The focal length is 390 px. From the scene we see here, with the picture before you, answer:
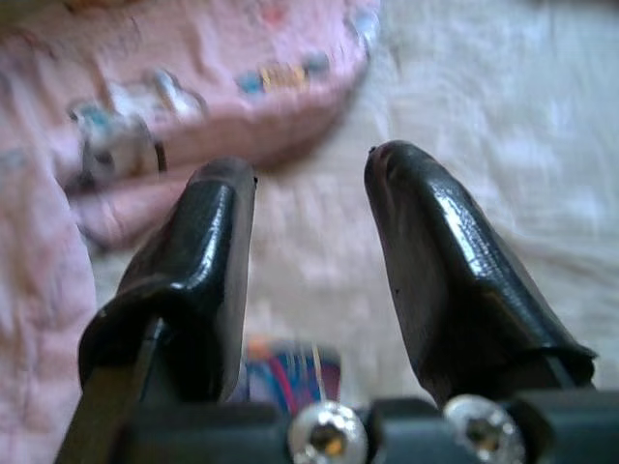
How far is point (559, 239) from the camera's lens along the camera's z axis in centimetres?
43.6

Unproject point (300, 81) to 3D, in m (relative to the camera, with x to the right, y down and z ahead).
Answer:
(-0.014, -0.229, 0.597)

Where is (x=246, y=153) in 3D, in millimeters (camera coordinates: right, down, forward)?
(-79, -97, 485)

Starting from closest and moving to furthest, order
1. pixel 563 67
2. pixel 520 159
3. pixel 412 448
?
pixel 412 448 < pixel 520 159 < pixel 563 67

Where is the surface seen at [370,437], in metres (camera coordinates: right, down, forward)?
(0.009, 0.029, 0.054)

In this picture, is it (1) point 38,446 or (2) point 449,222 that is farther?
(1) point 38,446

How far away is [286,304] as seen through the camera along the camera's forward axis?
39.2 centimetres

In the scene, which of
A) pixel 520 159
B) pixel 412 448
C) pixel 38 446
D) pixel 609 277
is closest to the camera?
pixel 412 448

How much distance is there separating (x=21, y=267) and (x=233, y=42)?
1.599ft

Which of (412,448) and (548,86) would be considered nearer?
(412,448)

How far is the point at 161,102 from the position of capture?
0.57 metres

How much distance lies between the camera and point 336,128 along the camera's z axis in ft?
1.80

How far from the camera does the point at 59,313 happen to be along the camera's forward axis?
0.36 meters

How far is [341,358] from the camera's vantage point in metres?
0.36

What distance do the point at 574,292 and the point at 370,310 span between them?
0.690 feet

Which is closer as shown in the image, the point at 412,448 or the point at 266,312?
the point at 412,448

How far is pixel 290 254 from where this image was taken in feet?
1.40

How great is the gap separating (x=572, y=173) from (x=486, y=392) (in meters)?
0.53

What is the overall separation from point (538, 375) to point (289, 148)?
476mm

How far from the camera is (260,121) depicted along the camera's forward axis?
474 mm

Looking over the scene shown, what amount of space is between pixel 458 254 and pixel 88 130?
0.49m

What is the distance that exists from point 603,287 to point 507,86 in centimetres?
35.0

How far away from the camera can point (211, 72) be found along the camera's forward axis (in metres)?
0.61
